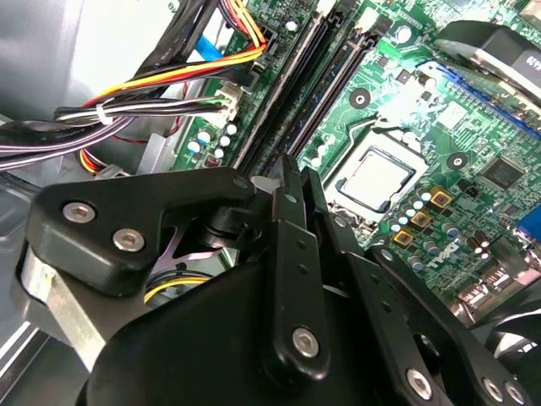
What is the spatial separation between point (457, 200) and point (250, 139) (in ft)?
0.474

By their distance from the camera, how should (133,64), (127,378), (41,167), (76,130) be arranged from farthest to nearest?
(133,64) > (41,167) > (76,130) > (127,378)

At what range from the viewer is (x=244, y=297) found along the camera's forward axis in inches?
2.97

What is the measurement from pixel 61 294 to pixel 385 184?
0.190 m

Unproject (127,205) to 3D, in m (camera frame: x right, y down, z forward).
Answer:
(-0.034, 0.001, 0.079)

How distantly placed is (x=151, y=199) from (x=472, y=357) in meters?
0.091

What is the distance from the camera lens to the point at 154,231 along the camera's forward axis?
0.251 ft

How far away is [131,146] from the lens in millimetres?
236

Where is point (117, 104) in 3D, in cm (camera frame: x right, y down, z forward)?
(-6.9, -4.3, 15.1)

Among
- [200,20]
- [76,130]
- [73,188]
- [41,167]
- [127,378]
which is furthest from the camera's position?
[41,167]

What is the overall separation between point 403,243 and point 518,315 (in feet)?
0.248

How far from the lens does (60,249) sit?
0.066 m

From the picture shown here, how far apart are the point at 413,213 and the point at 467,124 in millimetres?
63

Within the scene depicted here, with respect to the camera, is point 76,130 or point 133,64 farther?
point 133,64

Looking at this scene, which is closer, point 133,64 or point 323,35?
point 323,35

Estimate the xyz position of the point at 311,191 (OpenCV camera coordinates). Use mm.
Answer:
(18, -4, 142)

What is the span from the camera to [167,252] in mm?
94

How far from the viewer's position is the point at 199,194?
9.7 cm

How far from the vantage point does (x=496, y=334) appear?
0.659 feet

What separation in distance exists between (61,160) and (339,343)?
0.577ft

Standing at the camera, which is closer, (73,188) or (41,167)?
(73,188)

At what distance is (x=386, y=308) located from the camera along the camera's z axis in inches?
3.32

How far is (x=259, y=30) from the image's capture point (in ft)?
0.512
